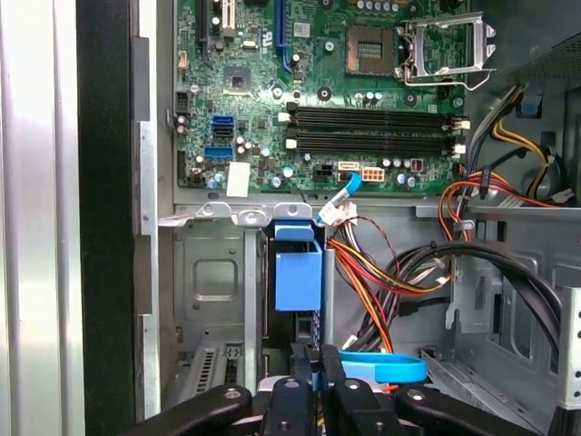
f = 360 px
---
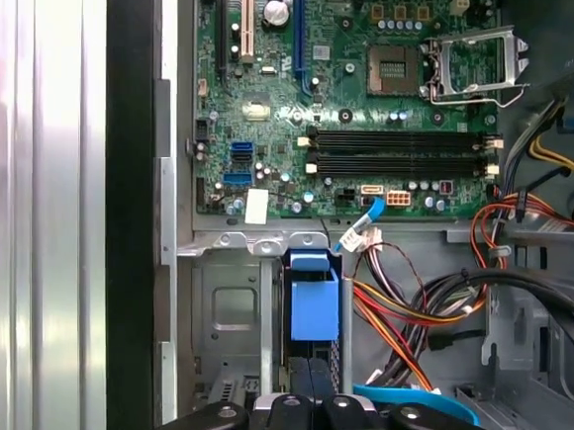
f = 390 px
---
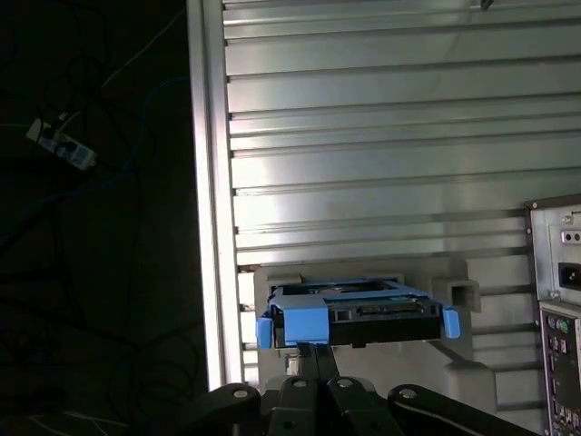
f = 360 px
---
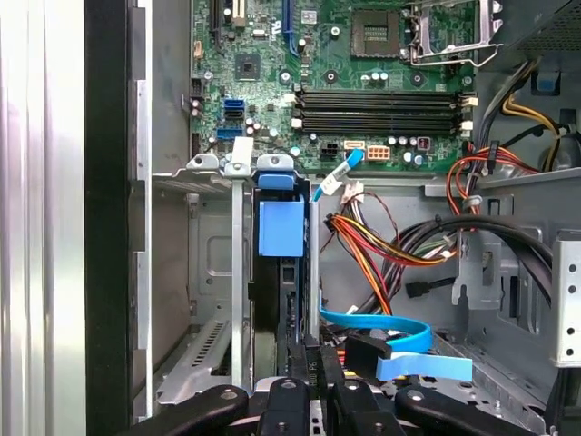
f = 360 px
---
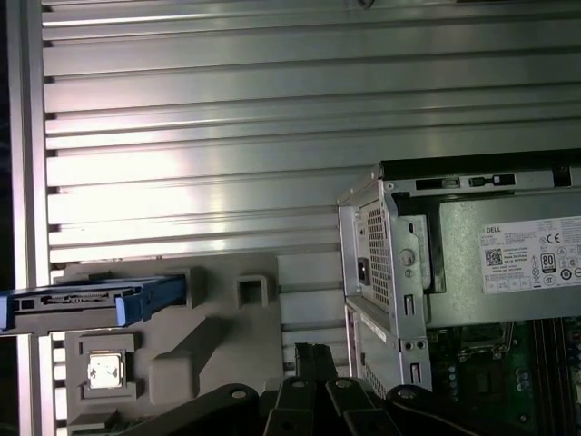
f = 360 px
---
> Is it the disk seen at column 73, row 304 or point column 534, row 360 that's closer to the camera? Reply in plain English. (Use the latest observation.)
The nearer to the camera, of the disk seen at column 73, row 304 and point column 534, row 360, is the disk seen at column 73, row 304.
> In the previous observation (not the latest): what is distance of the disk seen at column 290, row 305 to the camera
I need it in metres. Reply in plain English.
The photo places the disk seen at column 290, row 305 at a depth of 0.179 m.
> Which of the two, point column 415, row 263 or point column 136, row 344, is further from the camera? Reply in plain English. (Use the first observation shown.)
Of point column 415, row 263 and point column 136, row 344, the one farther from the camera is point column 415, row 263.
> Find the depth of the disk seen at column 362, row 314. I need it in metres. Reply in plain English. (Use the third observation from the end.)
The distance from the camera to the disk seen at column 362, row 314 comes out to 0.214 m.
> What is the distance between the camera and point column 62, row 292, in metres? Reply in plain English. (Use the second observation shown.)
Looking through the camera, point column 62, row 292 is about 0.326 m away.
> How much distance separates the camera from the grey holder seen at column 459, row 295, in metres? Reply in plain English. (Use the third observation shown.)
The estimated depth of the grey holder seen at column 459, row 295 from the camera is 0.342 m.
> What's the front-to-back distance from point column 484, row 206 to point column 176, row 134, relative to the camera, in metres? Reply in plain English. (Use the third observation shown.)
Point column 176, row 134 is farther from the camera than point column 484, row 206 by 0.829 m.
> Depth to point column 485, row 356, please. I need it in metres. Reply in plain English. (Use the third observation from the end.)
Looking through the camera, point column 485, row 356 is about 0.366 m away.
